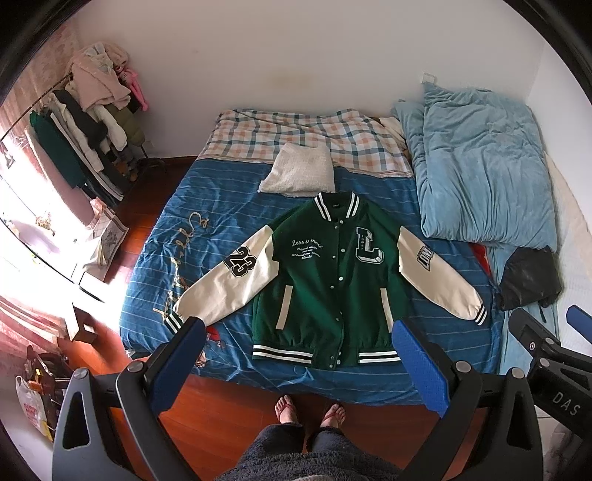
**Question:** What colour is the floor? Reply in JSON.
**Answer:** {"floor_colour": "reddish brown"}

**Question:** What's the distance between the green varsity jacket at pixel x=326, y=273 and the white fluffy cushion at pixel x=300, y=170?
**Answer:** Best guess: 42.8 cm.

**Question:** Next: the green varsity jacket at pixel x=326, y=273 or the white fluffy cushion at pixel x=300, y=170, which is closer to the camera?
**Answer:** Going with the green varsity jacket.

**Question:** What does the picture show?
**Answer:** A varsity jacket is spread out on a bed in a bedroom, with a clothes rack to the left, a person's feet at the bottom and robot arms or grippers at the lower edges.

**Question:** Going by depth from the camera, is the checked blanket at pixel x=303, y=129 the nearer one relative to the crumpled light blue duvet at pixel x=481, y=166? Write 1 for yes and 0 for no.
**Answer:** 0

